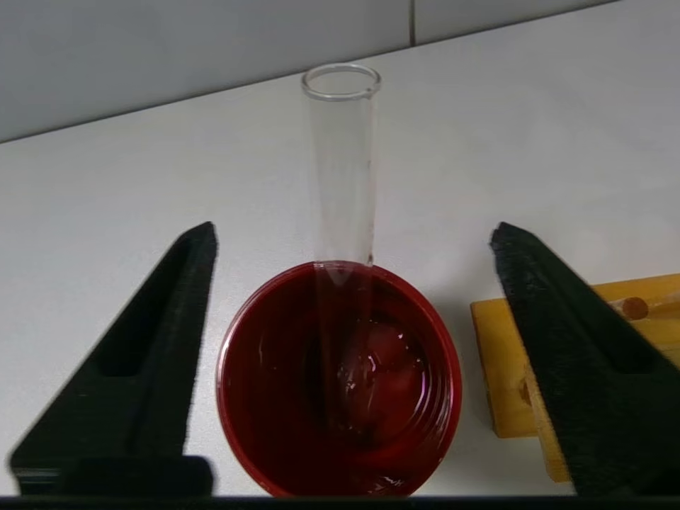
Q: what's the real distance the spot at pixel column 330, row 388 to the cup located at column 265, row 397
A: 53 millimetres
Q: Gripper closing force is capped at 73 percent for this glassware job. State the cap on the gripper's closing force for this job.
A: The gripper's closing force is capped at 73 percent.
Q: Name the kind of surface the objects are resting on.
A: A plain white surface
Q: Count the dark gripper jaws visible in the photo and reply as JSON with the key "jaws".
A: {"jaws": 2}
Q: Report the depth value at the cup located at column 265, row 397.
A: 184 millimetres
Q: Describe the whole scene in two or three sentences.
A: A clear glass tube stands in a shiny red cup on a white surface, between the dark jaws of a gripper. Part of a yellow-brown wooden object with round holes or dowels shows at the right edge. Pale tiles with a dark joint run along the back.
